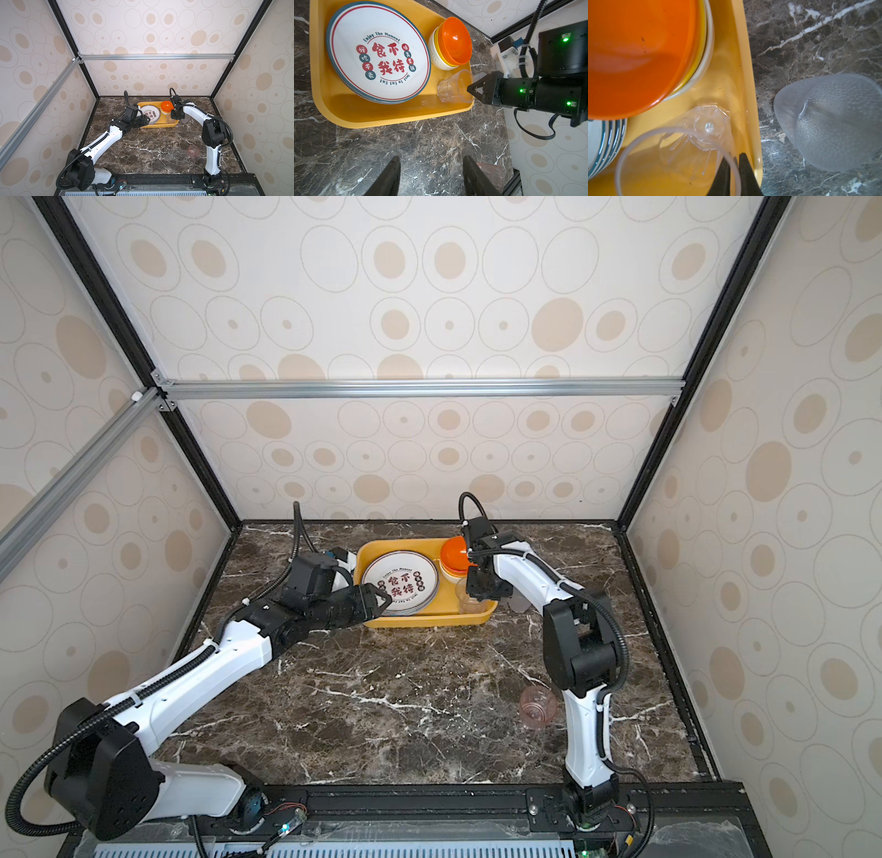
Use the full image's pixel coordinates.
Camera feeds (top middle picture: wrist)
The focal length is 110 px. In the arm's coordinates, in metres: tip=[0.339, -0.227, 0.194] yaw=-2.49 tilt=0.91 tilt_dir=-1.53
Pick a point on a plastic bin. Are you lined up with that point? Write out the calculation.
Plastic bin: at (323, 85)
Spot straight below the gripper: (378, 142)
Gap right in the image ≈ -0.093 m
Gap up in the image ≈ 0.083 m
Image right, in the arm's axes = (cos(yaw), sin(yaw)) = (cos(-2.49), sin(-2.49)) = (-0.795, -0.606)
Image up, in the arm's axes = (-sin(yaw), cos(yaw)) = (0.606, -0.795)
Move = gap right × image right + gap up × image up = -0.093 × (-0.795, -0.606) + 0.083 × (0.606, -0.795) = (0.124, -0.010) m
Goal = tip + move = (0.339, -0.227) + (0.124, -0.010) = (0.463, -0.237) m
Length of the move = √(0.124² + (-0.010)²) = 0.124 m
Lined up (within 0.02 m)? 0.124 ≥ 0.02, so no
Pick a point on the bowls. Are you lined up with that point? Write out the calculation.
Bowls: at (453, 41)
Spot straight below the gripper: (378, 142)
Gap right in the image ≈ 0.155 m
Gap up in the image ≈ 0.250 m
Image right, in the arm's axes = (cos(yaw), sin(yaw)) = (cos(-2.49), sin(-2.49)) = (-0.795, -0.606)
Image up, in the arm's axes = (-sin(yaw), cos(yaw)) = (0.606, -0.795)
Move = gap right × image right + gap up × image up = 0.155 × (-0.795, -0.606) + 0.250 × (0.606, -0.795) = (0.028, -0.293) m
Goal = tip + move = (0.339, -0.227) + (0.028, -0.293) = (0.367, -0.520) m
Length of the move = √(0.028² + (-0.293)²) = 0.294 m
Lined up (within 0.02 m)? 0.294 ≥ 0.02, so no
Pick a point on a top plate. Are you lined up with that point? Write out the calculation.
Top plate: at (378, 55)
Spot straight below the gripper: (378, 142)
Gap right in the image ≈ -0.024 m
Gap up in the image ≈ 0.165 m
Image right, in the arm's axes = (cos(yaw), sin(yaw)) = (cos(-2.49), sin(-2.49)) = (-0.795, -0.606)
Image up, in the arm's axes = (-sin(yaw), cos(yaw)) = (0.606, -0.795)
Move = gap right × image right + gap up × image up = -0.024 × (-0.795, -0.606) + 0.165 × (0.606, -0.795) = (0.119, -0.117) m
Goal = tip + move = (0.339, -0.227) + (0.119, -0.117) = (0.458, -0.344) m
Length of the move = √(0.119² + (-0.117)²) = 0.167 m
Lined up (within 0.02 m)? 0.167 ≥ 0.02, so no
